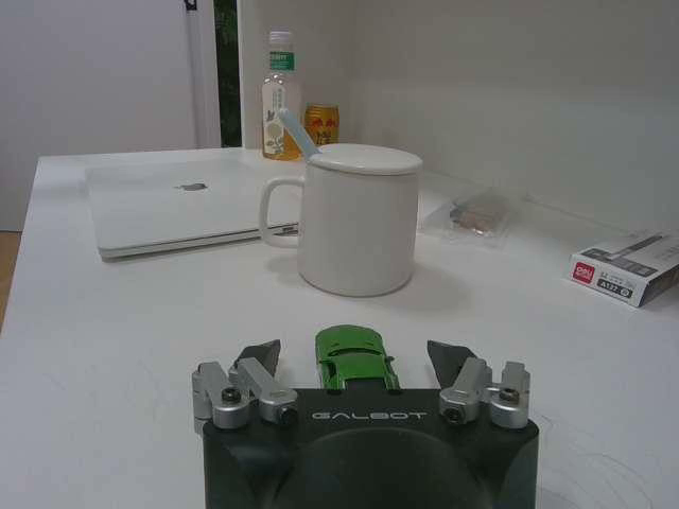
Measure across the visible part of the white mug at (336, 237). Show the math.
Actual span ≈ 11.0 cm
Opposite edges: (332, 292), (344, 145)
Apparent span = √((344 − 332)² + (292 − 145)²) = 147 px
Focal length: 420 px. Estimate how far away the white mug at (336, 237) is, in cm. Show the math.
Depth = focal length × actual span ÷ apparent span = 420 × 11.0 ÷ 147 = 31.4 cm
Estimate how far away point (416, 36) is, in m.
0.69
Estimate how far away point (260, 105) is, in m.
0.79
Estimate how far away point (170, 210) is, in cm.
41.9
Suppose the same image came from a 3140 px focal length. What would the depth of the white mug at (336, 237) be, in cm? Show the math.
Depth = focal length × actual span ÷ apparent span = 3140 × 11.0 ÷ 147 = 235.0 cm
